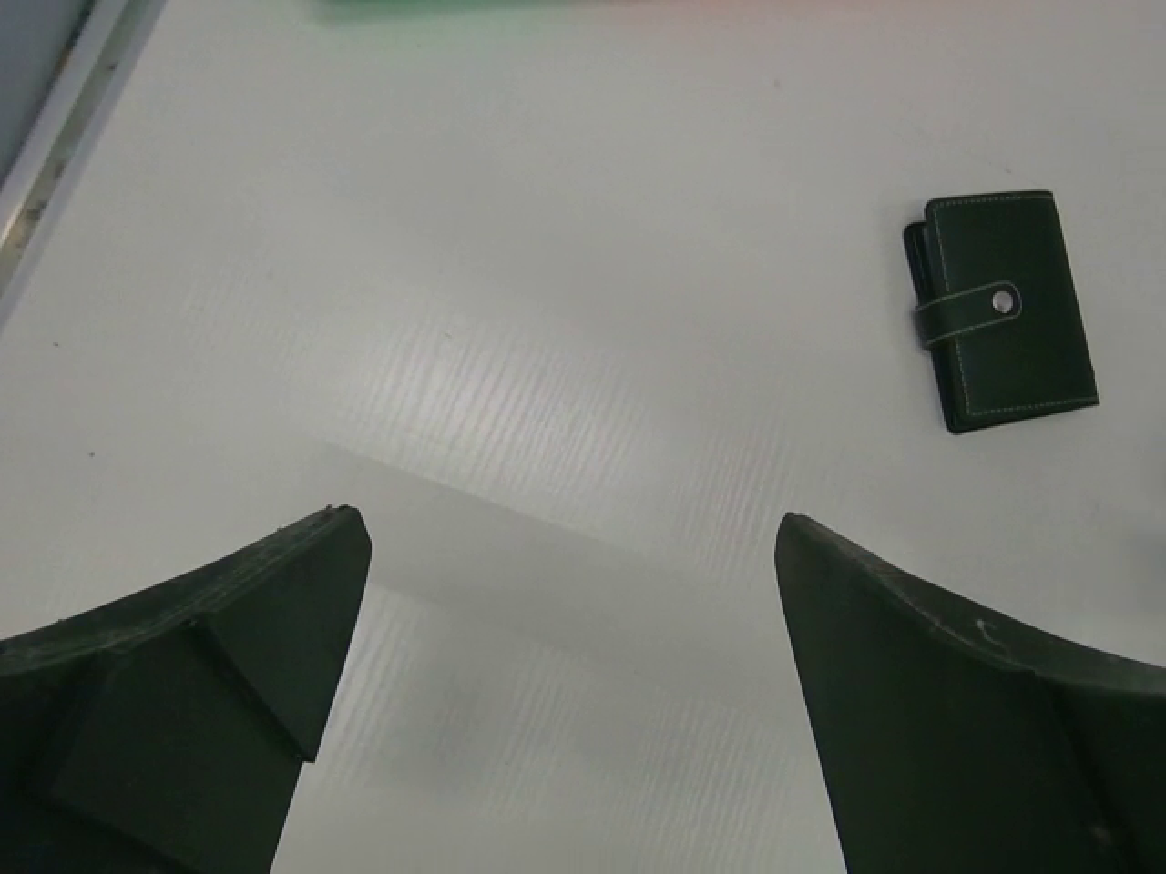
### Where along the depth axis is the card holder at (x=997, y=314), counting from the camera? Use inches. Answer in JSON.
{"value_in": 12.6}

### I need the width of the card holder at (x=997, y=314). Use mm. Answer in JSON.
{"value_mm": 75}

